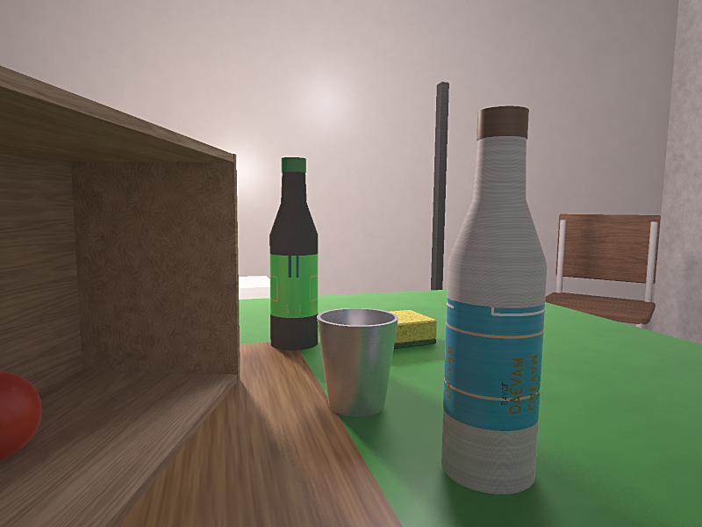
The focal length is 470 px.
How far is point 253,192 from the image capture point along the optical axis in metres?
2.905

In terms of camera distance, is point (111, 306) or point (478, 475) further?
point (111, 306)

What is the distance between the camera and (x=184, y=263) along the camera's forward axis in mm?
459

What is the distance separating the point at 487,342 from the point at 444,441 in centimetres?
8.0

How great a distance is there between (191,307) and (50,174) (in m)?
0.172

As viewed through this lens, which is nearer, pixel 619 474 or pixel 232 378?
pixel 619 474

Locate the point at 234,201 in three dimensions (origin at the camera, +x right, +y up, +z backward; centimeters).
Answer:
(-11.0, 5.9, -44.9)

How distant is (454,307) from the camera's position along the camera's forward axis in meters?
0.293

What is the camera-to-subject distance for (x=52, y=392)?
41.9cm

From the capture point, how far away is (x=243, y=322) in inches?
28.08

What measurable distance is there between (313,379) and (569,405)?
9.34 inches

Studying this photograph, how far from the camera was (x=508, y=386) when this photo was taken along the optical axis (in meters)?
0.280

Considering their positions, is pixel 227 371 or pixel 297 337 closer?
pixel 227 371

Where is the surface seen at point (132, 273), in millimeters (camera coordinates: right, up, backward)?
(-213, -10, -463)

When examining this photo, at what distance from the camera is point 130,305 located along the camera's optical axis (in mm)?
467

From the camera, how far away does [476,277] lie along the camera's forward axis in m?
0.279

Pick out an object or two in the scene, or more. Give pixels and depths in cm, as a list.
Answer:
- bottle (294, 264): 56.3 cm
- cup (357, 358): 38.0 cm

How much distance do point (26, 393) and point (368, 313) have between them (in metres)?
0.263
